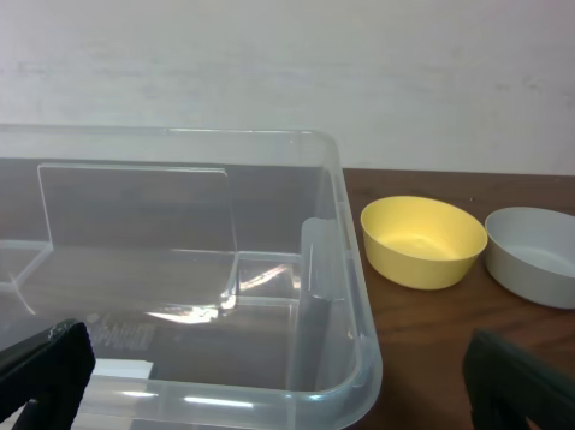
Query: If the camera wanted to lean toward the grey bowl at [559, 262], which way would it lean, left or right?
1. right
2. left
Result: 1
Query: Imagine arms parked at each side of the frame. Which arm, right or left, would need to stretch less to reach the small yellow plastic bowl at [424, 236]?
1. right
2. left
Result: 1
